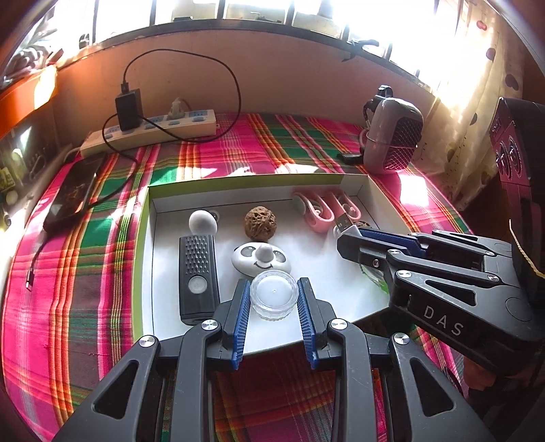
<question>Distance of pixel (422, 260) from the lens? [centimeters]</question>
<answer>8.8 centimeters</answer>
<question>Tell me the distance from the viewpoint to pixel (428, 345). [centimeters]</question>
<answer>13.6 centimeters</answer>
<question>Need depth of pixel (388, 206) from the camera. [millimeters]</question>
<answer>203 millimeters</answer>
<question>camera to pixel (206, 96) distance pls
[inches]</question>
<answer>14.0 inches</answer>
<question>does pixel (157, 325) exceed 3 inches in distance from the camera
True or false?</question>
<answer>true</answer>
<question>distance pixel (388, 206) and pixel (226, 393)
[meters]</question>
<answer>0.227 meters</answer>
